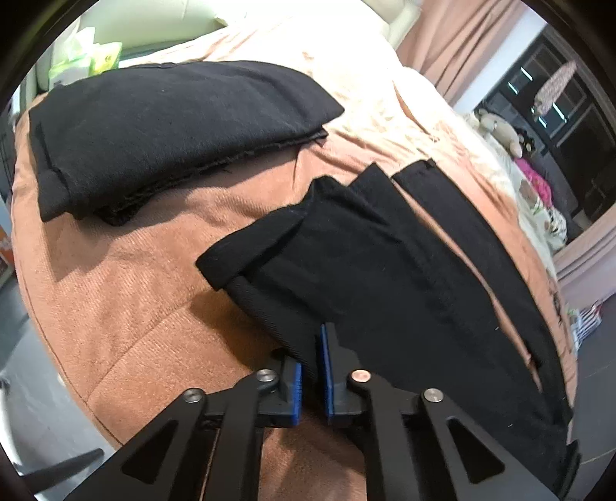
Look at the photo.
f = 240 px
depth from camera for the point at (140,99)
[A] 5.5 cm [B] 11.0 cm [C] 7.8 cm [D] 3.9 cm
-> B
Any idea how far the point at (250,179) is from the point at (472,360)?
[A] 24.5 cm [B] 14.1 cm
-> A
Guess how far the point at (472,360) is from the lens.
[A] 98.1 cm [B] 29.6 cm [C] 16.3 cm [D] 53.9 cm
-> C
